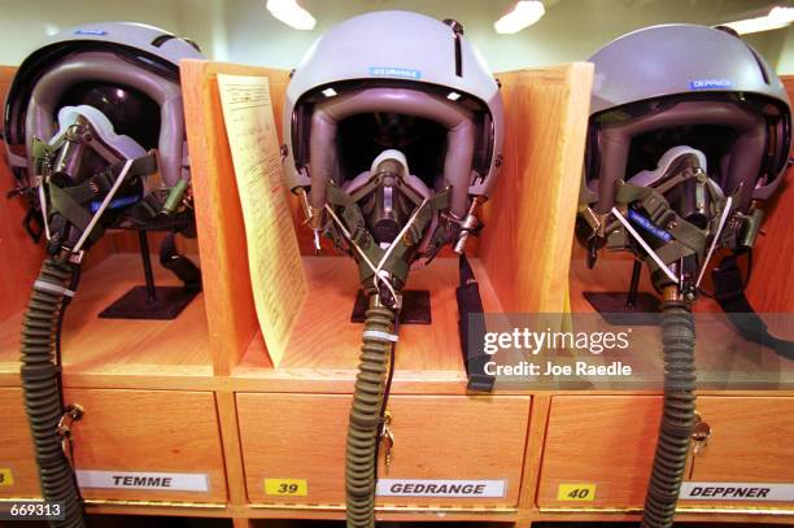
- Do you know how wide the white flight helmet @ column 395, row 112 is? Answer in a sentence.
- It's about 25.1 cm across.
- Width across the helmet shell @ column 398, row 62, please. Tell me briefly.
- Approximately 21.8 cm.
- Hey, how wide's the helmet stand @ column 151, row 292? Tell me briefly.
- About 12.1 cm across.
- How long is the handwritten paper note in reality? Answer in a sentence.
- My estimate is 34.8 cm.
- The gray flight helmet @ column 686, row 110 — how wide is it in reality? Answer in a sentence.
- I'd say 23.5 cm.
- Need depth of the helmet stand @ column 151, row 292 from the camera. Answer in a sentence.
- The camera is 77.7 cm from the helmet stand @ column 151, row 292.
